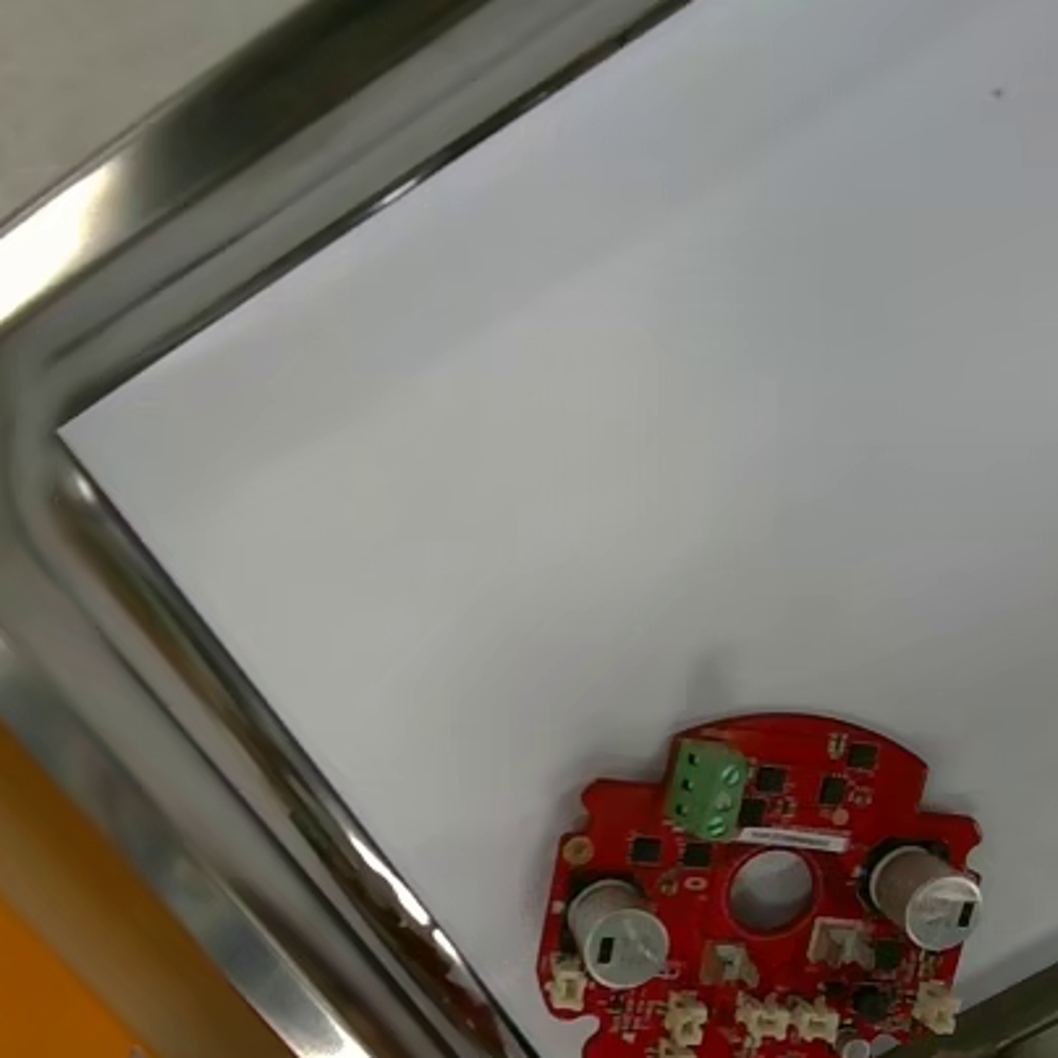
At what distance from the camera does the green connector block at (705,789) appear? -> 7.6 in
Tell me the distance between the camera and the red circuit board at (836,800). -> 8.0 in
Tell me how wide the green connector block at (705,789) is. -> 0.5 in
